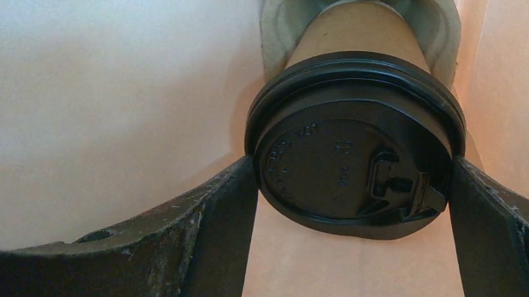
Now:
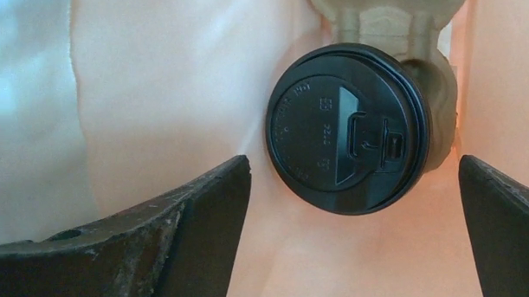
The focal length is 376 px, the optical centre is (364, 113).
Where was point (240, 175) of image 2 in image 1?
on the gripper
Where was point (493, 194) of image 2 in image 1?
on the gripper
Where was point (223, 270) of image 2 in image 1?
on the gripper
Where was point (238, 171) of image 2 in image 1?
on the gripper
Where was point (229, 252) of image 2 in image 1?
on the gripper
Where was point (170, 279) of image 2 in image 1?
on the gripper
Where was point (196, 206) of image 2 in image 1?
on the gripper
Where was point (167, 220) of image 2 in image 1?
on the gripper
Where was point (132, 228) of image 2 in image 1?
on the gripper
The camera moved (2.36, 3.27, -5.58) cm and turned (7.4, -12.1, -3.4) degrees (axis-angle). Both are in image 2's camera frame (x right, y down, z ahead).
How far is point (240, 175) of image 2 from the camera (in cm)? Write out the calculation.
Match in image 1: it moves with the camera, so can't triangulate
Depth ≈ 13.3 cm
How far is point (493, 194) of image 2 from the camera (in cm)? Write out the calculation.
Match in image 1: it moves with the camera, so can't triangulate
Depth ≈ 11.2 cm
